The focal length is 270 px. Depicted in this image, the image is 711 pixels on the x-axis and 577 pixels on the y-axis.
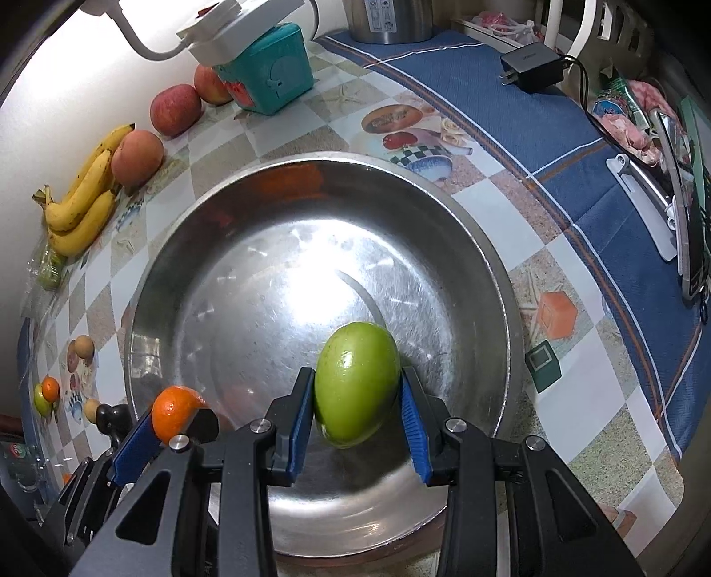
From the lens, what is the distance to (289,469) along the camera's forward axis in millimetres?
65

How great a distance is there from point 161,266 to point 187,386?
85mm

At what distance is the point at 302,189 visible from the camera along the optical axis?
15.9cm

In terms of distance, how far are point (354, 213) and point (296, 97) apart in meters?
0.185

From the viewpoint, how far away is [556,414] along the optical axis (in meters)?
0.115

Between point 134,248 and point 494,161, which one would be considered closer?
point 494,161

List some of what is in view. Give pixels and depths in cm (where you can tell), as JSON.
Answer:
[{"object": "charger", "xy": [531, 67]}, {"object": "tangerine", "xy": [173, 411], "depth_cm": 10.9}, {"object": "green mango", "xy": [357, 383], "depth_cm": 10.1}]

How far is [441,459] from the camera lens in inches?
2.65

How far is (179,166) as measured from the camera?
224 millimetres

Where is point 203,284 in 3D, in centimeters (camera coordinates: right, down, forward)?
(-10.7, -1.5, 17.3)

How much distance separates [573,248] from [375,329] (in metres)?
0.147

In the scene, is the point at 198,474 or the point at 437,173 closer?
the point at 198,474

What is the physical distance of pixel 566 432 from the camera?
0.361 feet

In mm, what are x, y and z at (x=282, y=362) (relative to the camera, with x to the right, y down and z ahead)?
(-41, 33, 152)

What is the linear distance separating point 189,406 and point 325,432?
0.241ft

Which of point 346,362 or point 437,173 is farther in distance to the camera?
point 437,173

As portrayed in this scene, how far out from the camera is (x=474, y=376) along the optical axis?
0.393 feet

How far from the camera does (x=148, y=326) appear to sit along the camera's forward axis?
0.495 feet
